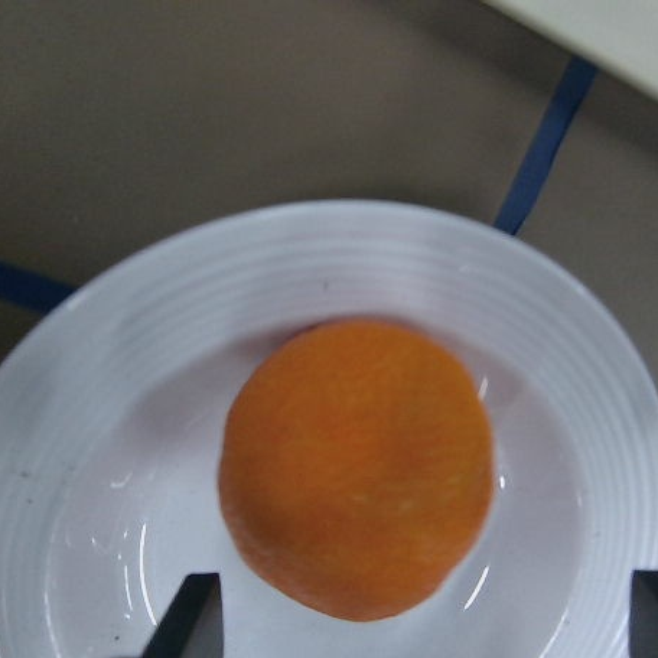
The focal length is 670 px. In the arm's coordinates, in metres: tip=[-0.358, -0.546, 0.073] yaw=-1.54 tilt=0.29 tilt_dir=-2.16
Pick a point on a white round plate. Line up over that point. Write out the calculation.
White round plate: at (72, 511)
Spot straight below the gripper: (398, 548)
Offset right in the picture ~ -0.086 m
Offset up in the picture ~ 0.005 m
Picture right, in the arm's axes = (cos(yaw), sin(yaw)) = (cos(-1.54), sin(-1.54)) = (0.031, -1.000)
Picture up, in the arm's axes = (-sin(yaw), cos(yaw)) = (1.000, 0.031)
Move = offset right * picture right + offset up * picture up = -0.086 * (0.031, -1.000) + 0.005 * (1.000, 0.031) = (0.002, 0.086) m
Target = tip + move = (-0.358, -0.546) + (0.002, 0.086) = (-0.356, -0.460) m
Length of the move = sqrt(0.002**2 + 0.086**2) = 0.086 m
Lined up before the move (within 0.02 m)? 0.086 >= 0.02, so no
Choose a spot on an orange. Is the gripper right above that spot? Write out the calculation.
Orange: at (355, 465)
Spot straight below the gripper: (398, 548)
Offset right in the picture ~ -0.010 m
Offset up in the picture ~ 0.023 m
Picture right, in the arm's axes = (cos(yaw), sin(yaw)) = (cos(-1.54), sin(-1.54)) = (0.031, -1.000)
Picture up, in the arm's axes = (-sin(yaw), cos(yaw)) = (1.000, 0.031)
Move = offset right * picture right + offset up * picture up = -0.010 * (0.031, -1.000) + 0.023 * (1.000, 0.031) = (0.023, 0.011) m
Target = tip + move = (-0.358, -0.546) + (0.023, 0.011) = (-0.335, -0.535) m
Length of the move = sqrt(0.023**2 + 0.011**2) = 0.025 m
Lined up (within 0.02 m)? 0.025 >= 0.02, so no
